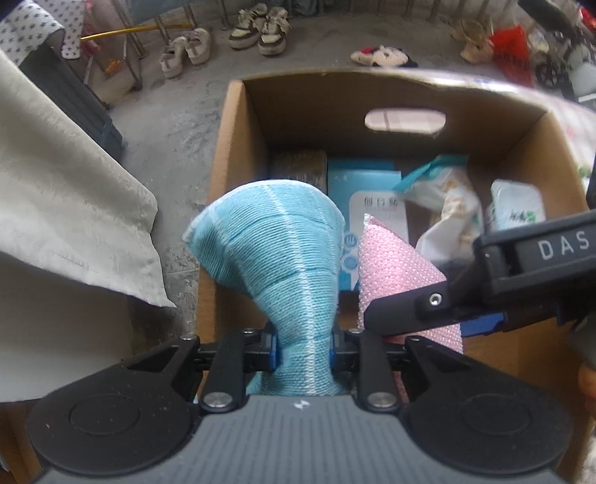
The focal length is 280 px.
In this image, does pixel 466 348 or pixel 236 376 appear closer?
pixel 236 376

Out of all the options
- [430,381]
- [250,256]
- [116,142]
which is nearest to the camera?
[430,381]

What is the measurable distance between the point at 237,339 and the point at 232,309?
6.0 centimetres

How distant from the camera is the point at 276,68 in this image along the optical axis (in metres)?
0.832

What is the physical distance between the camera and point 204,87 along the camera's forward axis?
0.837 m

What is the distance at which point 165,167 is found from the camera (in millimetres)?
755

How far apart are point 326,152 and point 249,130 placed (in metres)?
0.088

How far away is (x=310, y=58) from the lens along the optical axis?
0.836 m

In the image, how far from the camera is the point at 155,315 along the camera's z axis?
0.641 meters

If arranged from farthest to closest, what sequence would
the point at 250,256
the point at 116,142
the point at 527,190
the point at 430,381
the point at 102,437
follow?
the point at 116,142 → the point at 527,190 → the point at 250,256 → the point at 430,381 → the point at 102,437

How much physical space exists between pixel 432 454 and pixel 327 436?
23 mm

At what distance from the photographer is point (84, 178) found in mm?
404

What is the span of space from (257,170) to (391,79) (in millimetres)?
127

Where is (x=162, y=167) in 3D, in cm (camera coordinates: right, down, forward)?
(-42.5, -26.9, 75.5)

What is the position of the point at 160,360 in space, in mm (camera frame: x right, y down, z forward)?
(-48, 36, 82)

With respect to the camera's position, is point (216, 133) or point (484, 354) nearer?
point (484, 354)

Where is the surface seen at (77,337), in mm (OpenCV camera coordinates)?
(-445, 164, 404)

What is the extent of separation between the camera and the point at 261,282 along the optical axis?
0.376 ft

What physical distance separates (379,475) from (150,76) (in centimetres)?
135.4

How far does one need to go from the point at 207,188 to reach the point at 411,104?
0.642m

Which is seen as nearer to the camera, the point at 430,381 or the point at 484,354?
the point at 430,381

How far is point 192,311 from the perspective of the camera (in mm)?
645

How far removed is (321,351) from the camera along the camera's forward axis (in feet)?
0.335
